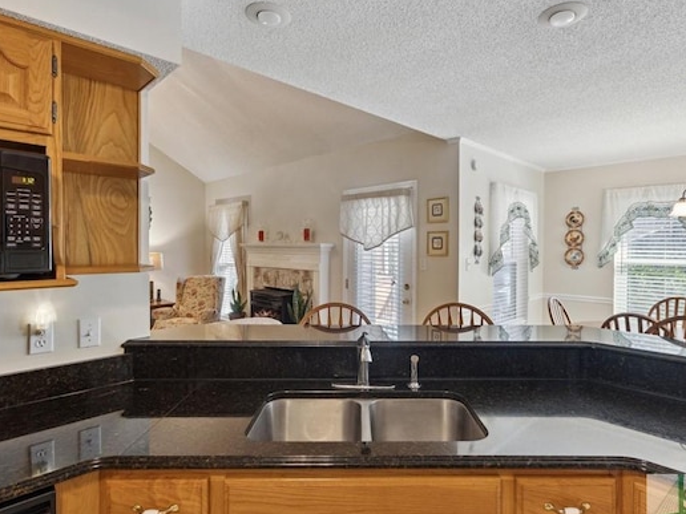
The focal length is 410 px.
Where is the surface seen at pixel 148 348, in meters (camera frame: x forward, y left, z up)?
(1.76, 0.80, -0.38)

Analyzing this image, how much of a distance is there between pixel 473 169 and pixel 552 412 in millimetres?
2997

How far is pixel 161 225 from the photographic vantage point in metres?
7.09

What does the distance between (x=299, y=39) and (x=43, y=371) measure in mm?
1823

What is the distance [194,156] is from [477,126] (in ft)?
15.5

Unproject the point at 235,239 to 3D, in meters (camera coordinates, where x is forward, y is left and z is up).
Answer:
(6.64, 1.69, 0.28)

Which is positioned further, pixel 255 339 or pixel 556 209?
pixel 556 209

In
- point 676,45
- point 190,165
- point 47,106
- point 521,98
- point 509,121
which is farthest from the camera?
point 190,165

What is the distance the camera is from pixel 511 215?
451 centimetres

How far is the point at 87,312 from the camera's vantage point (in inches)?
65.0

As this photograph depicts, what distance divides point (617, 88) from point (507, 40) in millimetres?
1049

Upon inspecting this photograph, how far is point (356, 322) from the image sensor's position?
447 cm

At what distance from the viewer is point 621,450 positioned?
114cm

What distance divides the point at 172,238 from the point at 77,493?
21.6 feet

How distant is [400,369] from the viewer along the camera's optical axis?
1.81 m

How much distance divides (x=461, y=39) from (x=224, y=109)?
3622 mm

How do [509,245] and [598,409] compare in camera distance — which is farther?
[509,245]

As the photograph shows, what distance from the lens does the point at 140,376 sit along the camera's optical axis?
1760mm

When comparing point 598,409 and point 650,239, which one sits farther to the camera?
point 650,239

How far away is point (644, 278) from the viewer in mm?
4409

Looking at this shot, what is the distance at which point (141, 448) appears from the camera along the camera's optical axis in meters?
1.17

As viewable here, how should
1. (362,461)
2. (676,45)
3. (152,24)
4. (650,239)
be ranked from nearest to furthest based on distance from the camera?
1. (362,461)
2. (152,24)
3. (676,45)
4. (650,239)

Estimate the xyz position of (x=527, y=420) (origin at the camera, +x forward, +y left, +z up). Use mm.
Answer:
(1350, -605, -535)
